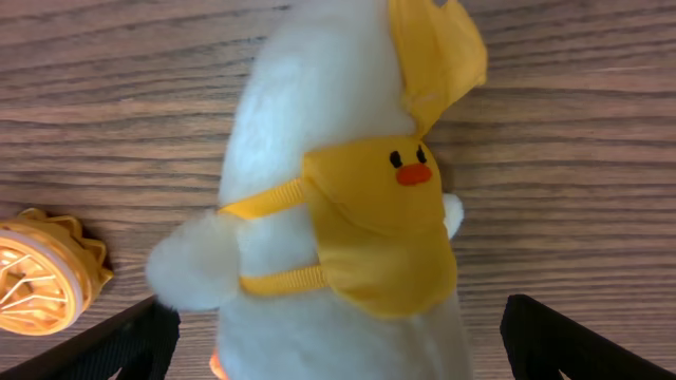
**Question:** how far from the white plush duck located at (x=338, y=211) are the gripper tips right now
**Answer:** The fingertips are 38 mm from the white plush duck located at (x=338, y=211).

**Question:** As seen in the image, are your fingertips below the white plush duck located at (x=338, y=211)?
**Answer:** Yes.

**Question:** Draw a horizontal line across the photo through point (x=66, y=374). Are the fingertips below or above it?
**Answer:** In the photo, the fingertips are above point (x=66, y=374).

